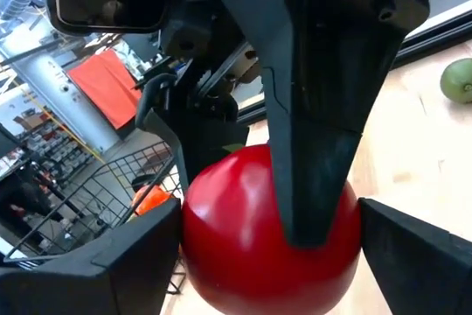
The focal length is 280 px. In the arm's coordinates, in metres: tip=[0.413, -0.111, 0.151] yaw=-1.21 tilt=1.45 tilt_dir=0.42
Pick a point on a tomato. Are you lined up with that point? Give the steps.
Tomato: pixel (256, 276)
Going straight down, the gripper lands at: (270, 209)
Gap right in the picture ≈ -0.006 m
Gap up in the picture ≈ -0.031 m
Picture right, in the arm's axes = (cos(yaw), sin(yaw)) = (cos(-1.21), sin(-1.21)) = (0.353, -0.936)
Picture up, in the arm's axes = (-sin(yaw), cos(yaw)) = (0.936, 0.353)
Move = gap right × picture right + gap up × picture up = -0.006 × (0.353, -0.936) + (-0.031) × (0.936, 0.353) = (-0.031, -0.005) m
Target = tip + move = (0.413, -0.111) + (-0.031, -0.005) = (0.382, -0.116) m
Distance to move = √((-0.031)² + (-0.005)²) = 0.031 m
Lined up (within 0.02 m)? 0.031 ≥ 0.02, so no
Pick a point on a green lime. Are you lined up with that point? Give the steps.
Green lime: pixel (466, 74)
Going straight down, the gripper lands at: (270, 209)
Gap right in the picture ≈ 0.217 m
Gap up in the picture ≈ 0.239 m
Picture right, in the arm's axes = (cos(yaw), sin(yaw)) = (cos(-1.21), sin(-1.21)) = (0.353, -0.936)
Picture up, in the arm's axes = (-sin(yaw), cos(yaw)) = (0.936, 0.353)
Move = gap right × picture right + gap up × picture up = 0.217 × (0.353, -0.936) + 0.239 × (0.936, 0.353) = (0.300, -0.119) m
Target = tip + move = (0.413, -0.111) + (0.300, -0.119) = (0.713, -0.230) m
Distance to move = √(0.300² + (-0.119)²) = 0.323 m
Lined up (within 0.02 m)? 0.323 ≥ 0.02, so no
